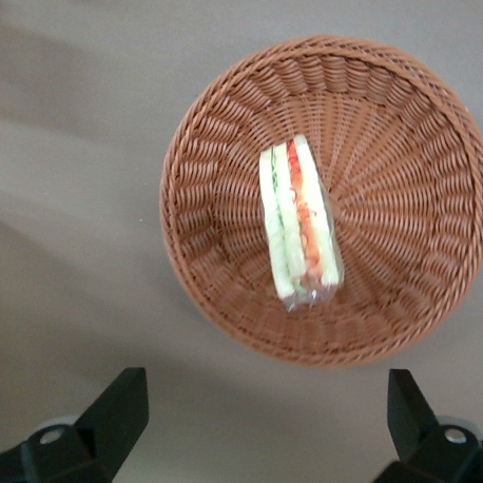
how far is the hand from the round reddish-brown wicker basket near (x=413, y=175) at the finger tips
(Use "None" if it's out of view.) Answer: roughly 27.8cm
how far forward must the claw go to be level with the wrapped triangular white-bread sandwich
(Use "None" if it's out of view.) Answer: roughly 16.4cm
